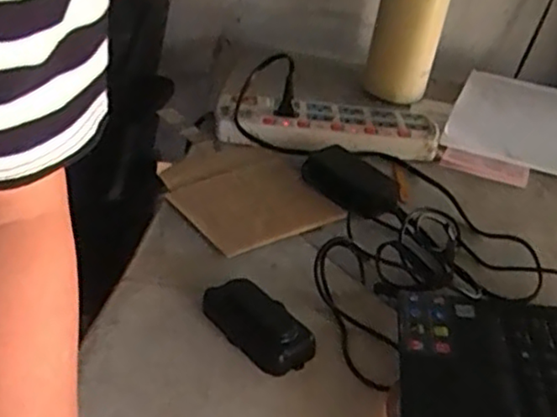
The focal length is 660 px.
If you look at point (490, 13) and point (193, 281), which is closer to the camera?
point (193, 281)

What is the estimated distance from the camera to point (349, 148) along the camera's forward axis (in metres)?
0.78

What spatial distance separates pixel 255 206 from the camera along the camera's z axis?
69.1 centimetres

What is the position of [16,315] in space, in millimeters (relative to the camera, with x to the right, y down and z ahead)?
(-127, 52, 323)

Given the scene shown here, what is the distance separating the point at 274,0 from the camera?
1139mm

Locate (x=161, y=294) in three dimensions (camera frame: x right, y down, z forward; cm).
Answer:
(-10.2, 7.6, 58.0)

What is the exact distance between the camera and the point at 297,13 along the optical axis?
1.14 m

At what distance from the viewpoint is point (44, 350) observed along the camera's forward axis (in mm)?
327

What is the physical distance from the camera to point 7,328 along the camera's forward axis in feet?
1.05

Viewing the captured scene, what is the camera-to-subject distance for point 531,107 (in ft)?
3.07

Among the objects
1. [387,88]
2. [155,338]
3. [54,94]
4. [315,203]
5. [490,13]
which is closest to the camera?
[54,94]

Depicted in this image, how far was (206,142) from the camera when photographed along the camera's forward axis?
2.684 ft

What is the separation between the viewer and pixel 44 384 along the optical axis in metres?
0.32

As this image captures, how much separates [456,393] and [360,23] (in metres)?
0.80

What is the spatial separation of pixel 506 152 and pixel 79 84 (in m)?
0.65

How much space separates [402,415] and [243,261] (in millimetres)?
250

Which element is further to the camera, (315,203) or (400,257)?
(315,203)

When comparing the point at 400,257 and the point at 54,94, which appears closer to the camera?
the point at 54,94

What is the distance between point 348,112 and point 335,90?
6.60 inches

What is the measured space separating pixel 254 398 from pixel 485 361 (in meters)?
0.18

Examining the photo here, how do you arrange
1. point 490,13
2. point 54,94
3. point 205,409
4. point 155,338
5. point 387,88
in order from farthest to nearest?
point 490,13 → point 387,88 → point 155,338 → point 205,409 → point 54,94

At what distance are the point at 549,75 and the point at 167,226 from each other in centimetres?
81.2

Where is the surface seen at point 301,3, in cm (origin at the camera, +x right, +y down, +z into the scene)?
(4.0, -34.6, 113.3)
